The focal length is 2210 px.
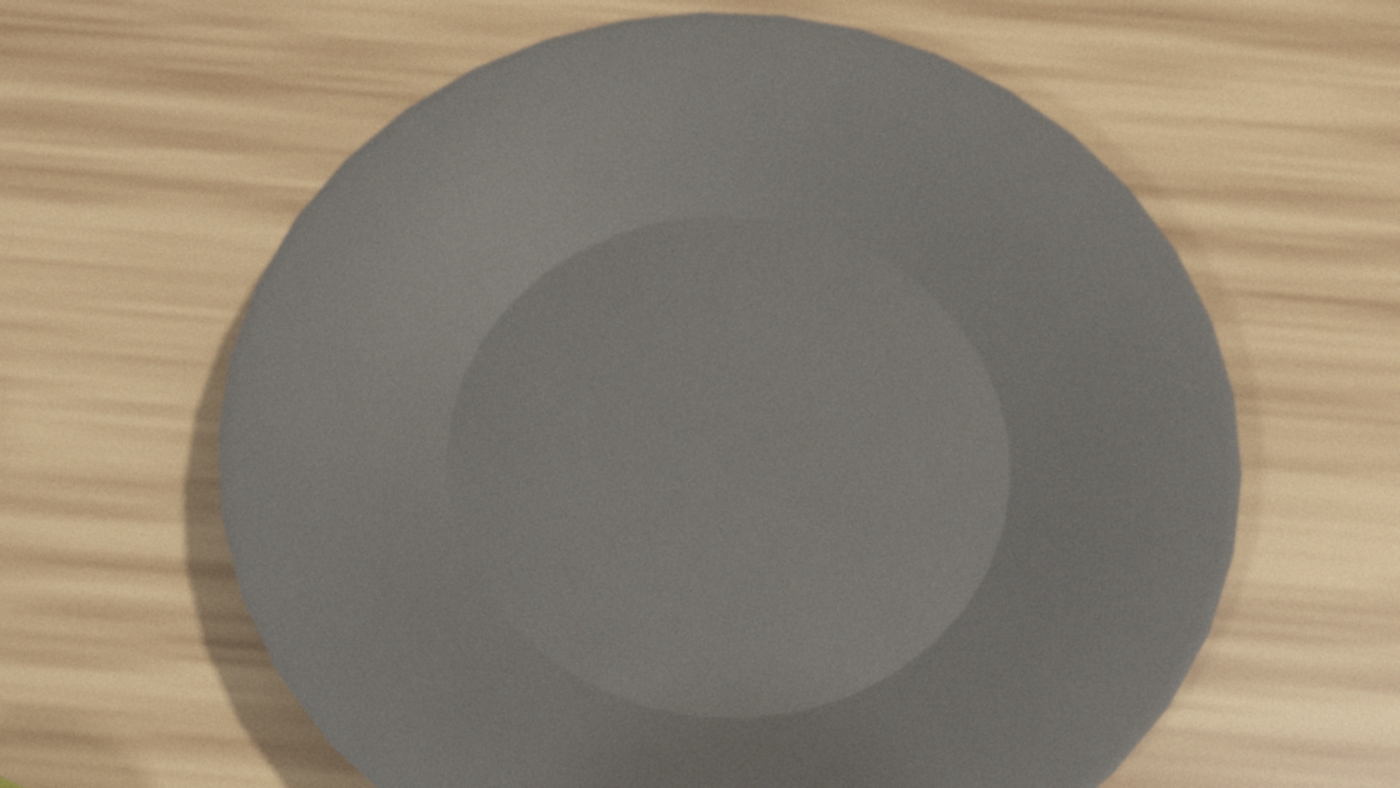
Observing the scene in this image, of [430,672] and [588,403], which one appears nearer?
[430,672]

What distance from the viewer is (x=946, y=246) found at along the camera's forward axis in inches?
18.91

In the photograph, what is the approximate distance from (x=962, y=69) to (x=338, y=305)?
0.146 metres

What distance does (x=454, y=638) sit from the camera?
1.421ft

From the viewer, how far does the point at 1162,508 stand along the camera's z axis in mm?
442

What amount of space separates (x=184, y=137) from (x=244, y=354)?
0.074 m

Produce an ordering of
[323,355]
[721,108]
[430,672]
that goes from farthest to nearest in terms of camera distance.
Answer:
[721,108] > [323,355] > [430,672]

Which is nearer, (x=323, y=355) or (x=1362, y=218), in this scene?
(x=323, y=355)

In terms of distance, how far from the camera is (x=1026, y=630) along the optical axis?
436 mm

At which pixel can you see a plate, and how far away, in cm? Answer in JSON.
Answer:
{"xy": [729, 429], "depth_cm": 46.2}

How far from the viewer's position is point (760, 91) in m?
0.491

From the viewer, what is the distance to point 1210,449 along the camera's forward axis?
44.5 cm

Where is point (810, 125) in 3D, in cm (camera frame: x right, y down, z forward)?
(2.4, -6.0, 49.0)

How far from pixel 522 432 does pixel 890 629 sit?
0.285ft

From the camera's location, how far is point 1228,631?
447 mm

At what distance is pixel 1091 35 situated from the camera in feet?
1.702

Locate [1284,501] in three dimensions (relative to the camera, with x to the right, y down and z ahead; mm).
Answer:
(122, 22, 461)

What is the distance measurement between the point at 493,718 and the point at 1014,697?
100 mm
